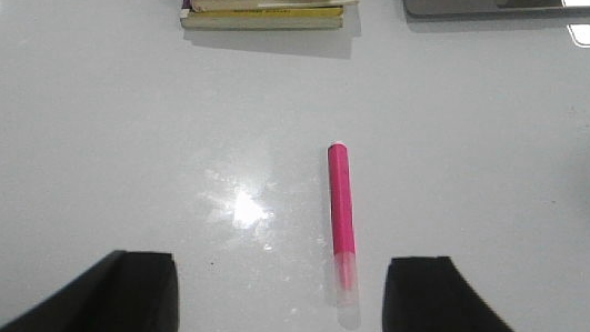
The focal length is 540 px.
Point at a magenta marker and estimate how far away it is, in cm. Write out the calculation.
Location: (341, 198)
Endpoints: (337, 142), (348, 305)
Apparent size = sqrt((348 - 337)**2 + (305 - 142)**2) = 163 px
Actual size ~ 12.4 cm
Depth = focal length * actual size / apparent size = 540 * 12.4 / 163 = 41.1 cm
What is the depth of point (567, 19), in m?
0.52
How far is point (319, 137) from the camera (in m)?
0.45
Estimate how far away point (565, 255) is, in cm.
38.8
